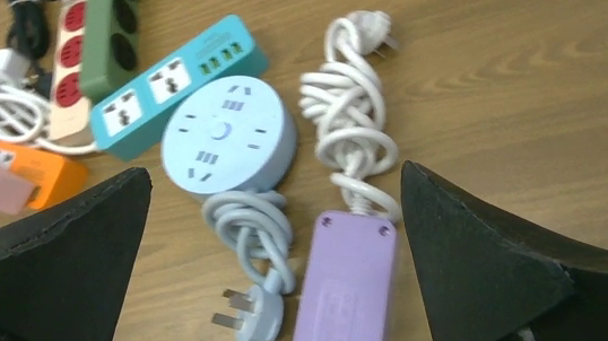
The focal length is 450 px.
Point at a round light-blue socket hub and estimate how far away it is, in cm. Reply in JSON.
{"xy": [228, 134], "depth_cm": 32.4}
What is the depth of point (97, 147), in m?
0.366
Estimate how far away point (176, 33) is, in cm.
43.8
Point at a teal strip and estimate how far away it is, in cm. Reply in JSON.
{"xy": [176, 86], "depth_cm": 36.8}
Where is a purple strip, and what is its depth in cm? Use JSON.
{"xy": [344, 307], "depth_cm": 25.4}
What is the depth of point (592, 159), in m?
0.272
